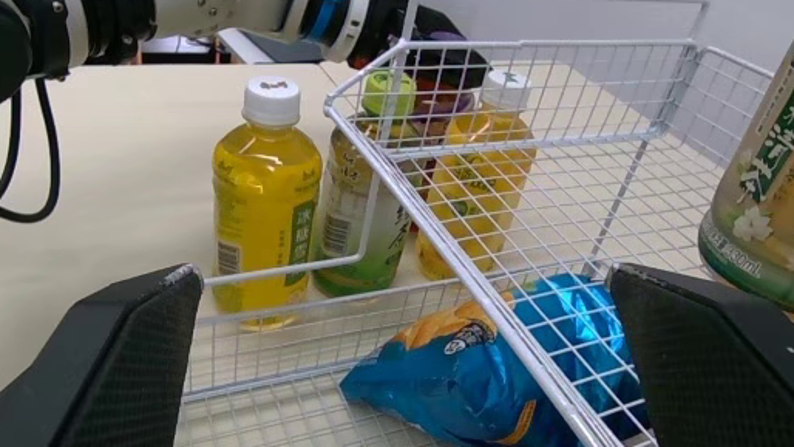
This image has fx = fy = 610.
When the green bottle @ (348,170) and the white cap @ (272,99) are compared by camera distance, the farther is the green bottle.
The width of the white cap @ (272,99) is 0.030 metres.
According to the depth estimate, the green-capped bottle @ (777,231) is 0.213 metres from the camera.
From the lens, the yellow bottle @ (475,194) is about 0.412 metres away.
